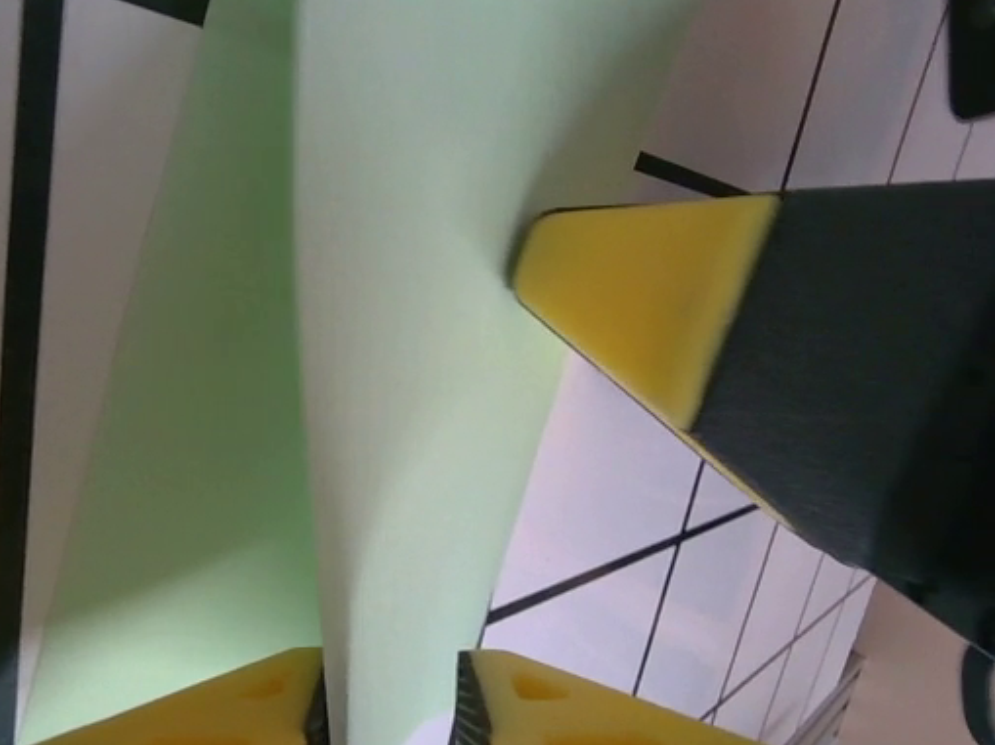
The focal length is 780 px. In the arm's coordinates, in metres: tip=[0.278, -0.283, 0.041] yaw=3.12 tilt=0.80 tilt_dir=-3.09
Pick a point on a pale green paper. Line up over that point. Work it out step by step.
Pale green paper: at (481, 65)
Spot straight below the gripper: (243, 570)
Offset right in the image ≈ 0.048 m
Offset up in the image ≈ 0.069 m
Image right, in the arm's axes = (cos(yaw), sin(yaw)) = (cos(3.12), sin(3.12)) = (-1.000, 0.022)
Image up, in the arm's axes = (-sin(yaw), cos(yaw)) = (-0.022, -1.000)
Move = offset right · image right + offset up · image up = 0.048 · (-1.000, 0.022) + 0.069 · (-0.022, -1.000) = (-0.050, -0.068) m
Goal = tip + move = (0.278, -0.283) + (-0.050, -0.068) = (0.228, -0.351) m
Length of the move = √((-0.050)² + (-0.068)²) = 0.084 m
Already lined up (within 0.02 m)? 0.084 ≥ 0.02, so no
